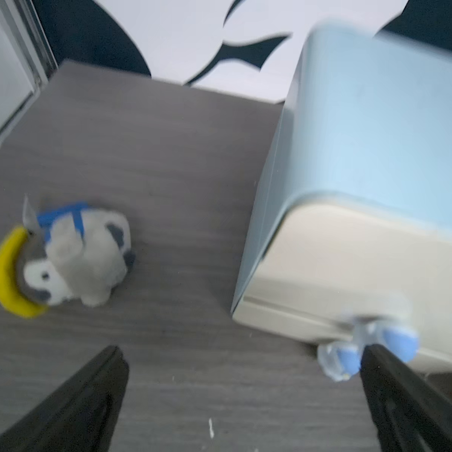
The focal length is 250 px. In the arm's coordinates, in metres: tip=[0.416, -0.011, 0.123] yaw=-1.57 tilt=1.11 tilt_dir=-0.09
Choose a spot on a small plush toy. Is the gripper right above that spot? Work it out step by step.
Small plush toy: at (78, 262)
Going straight down, the gripper lands at: (213, 387)
Error right in the picture ≈ -0.094 m
Error up in the picture ≈ 0.059 m
Picture right, in the arm's axes = (cos(yaw), sin(yaw)) = (cos(-1.57), sin(-1.57)) = (0.001, -1.000)
Picture up, in the arm's axes = (-sin(yaw), cos(yaw)) = (1.000, 0.001)
Move = error right × picture right + error up × picture up = -0.094 × (0.001, -1.000) + 0.059 × (1.000, 0.001) = (0.059, 0.094) m
Goal = tip + move = (0.416, -0.011) + (0.059, 0.094) = (0.475, 0.083) m
Length of the move = √(0.059² + 0.094²) = 0.111 m
Lined up (within 0.02 m)? 0.111 ≥ 0.02, so no
